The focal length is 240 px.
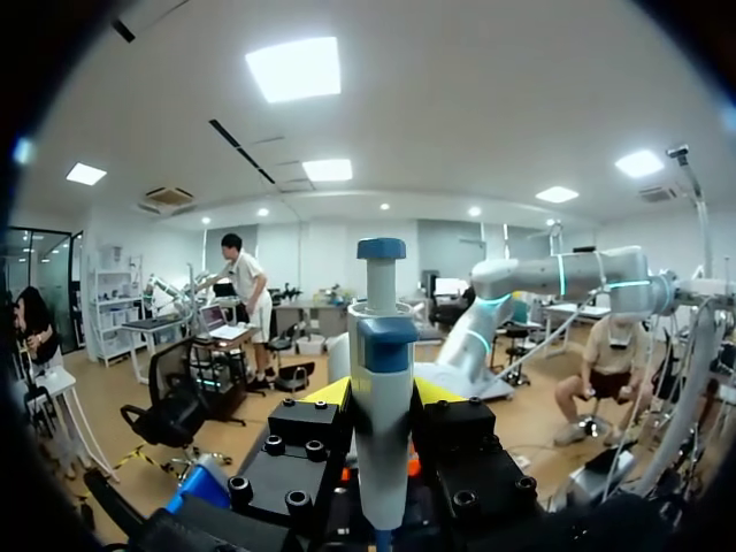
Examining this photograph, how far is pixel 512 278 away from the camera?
1.794ft

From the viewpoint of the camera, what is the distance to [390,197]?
392.3 centimetres

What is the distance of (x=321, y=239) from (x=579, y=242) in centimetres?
683.5

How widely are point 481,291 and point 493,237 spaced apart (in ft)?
19.282

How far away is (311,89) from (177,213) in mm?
3769

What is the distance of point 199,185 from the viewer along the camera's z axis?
102.36 inches

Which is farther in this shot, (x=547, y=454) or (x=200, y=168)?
(x=200, y=168)

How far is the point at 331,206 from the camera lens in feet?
14.263

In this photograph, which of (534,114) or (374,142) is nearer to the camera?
(534,114)

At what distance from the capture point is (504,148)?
217.8 cm

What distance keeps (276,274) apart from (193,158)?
352.1cm

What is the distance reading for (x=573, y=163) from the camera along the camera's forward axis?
2041mm

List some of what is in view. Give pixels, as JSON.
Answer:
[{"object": "upright pipette", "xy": [382, 346]}]

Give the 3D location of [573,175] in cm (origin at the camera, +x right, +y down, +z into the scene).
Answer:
(275.0, -159.4, 238.0)

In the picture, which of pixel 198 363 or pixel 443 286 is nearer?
pixel 198 363

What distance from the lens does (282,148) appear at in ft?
7.226

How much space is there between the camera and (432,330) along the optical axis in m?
2.046

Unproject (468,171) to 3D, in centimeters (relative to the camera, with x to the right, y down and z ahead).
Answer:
(122.7, -159.5, 295.0)
